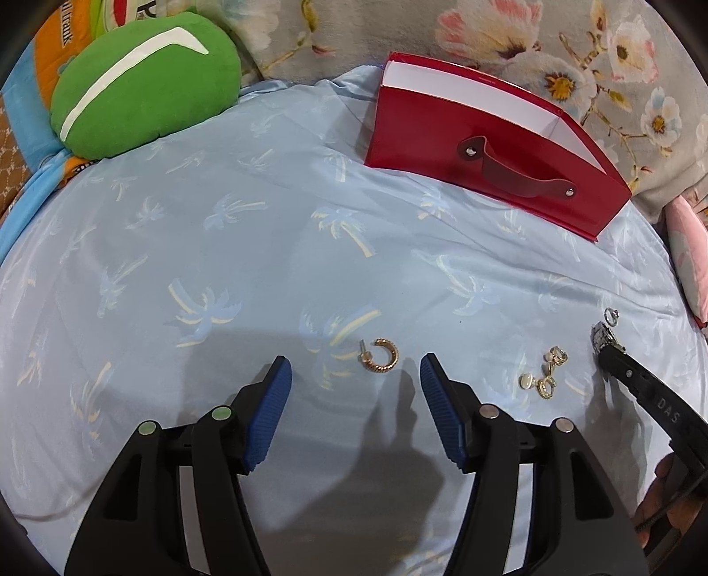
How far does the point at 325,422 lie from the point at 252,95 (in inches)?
20.91

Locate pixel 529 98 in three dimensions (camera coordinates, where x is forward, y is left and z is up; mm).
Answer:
(310, -301, 325)

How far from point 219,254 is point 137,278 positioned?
0.209ft

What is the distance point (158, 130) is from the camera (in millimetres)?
275

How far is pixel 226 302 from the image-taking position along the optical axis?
5.62 inches

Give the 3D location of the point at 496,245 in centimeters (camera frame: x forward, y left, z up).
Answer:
(20.8, -12.1, 3.6)

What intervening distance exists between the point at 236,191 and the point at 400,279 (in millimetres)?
155

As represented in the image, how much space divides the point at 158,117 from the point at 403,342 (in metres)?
0.437

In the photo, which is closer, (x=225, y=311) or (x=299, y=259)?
(x=225, y=311)

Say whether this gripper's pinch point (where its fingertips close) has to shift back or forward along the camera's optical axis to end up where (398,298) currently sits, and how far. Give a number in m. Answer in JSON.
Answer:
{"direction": "forward", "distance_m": 0.030}

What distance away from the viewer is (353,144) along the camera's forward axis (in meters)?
0.285

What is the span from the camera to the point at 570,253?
0.735ft

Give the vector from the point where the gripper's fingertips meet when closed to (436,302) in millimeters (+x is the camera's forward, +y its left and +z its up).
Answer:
(32, -51, 26)

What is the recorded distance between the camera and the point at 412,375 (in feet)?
0.432

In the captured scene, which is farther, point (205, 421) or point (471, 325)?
point (471, 325)

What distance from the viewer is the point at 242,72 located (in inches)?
14.91

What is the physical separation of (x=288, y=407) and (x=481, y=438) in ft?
0.275

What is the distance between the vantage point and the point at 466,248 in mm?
193

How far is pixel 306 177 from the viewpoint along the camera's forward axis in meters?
0.228

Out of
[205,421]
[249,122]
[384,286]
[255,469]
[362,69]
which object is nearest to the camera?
[205,421]

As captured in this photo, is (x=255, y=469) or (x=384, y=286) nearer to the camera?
(x=255, y=469)

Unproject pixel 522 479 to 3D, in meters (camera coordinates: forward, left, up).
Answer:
(0.097, -0.090, -0.102)

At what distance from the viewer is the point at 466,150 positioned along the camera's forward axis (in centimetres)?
22.0

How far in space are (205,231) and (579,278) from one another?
33.7cm

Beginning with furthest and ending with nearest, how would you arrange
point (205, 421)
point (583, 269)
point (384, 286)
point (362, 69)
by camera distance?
point (362, 69), point (583, 269), point (384, 286), point (205, 421)

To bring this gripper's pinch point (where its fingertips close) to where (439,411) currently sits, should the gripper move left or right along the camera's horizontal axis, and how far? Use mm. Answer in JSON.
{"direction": "right", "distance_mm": 32}

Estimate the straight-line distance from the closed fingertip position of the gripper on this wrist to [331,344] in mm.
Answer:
14
